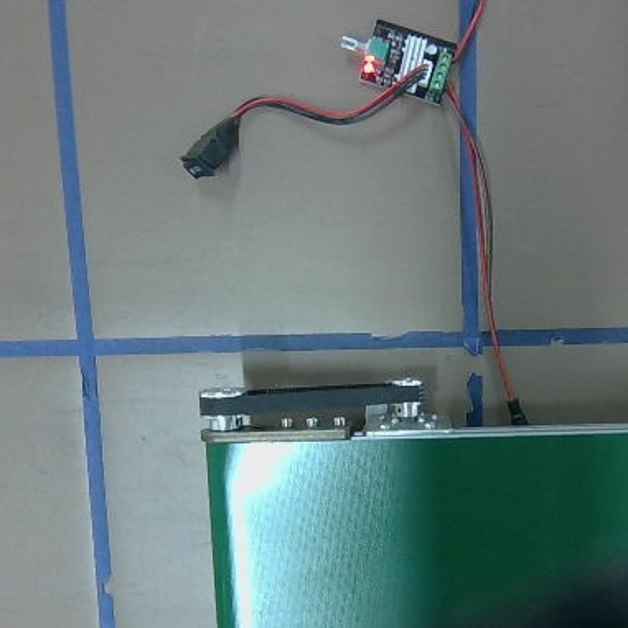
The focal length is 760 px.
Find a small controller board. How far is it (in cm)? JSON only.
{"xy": [396, 48], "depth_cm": 44.6}
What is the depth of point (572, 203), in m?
0.467
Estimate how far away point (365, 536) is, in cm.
42.0
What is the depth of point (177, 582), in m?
0.499
